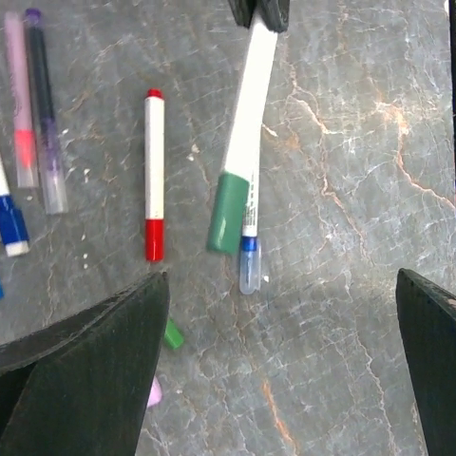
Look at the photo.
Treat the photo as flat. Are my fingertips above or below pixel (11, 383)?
Above
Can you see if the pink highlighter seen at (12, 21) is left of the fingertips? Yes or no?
Yes
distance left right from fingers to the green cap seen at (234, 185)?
Left: 0.018m
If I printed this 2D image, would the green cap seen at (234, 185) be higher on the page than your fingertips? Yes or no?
Yes
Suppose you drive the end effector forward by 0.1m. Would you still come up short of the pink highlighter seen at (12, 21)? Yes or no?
Yes
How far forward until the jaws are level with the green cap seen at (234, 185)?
0.031m
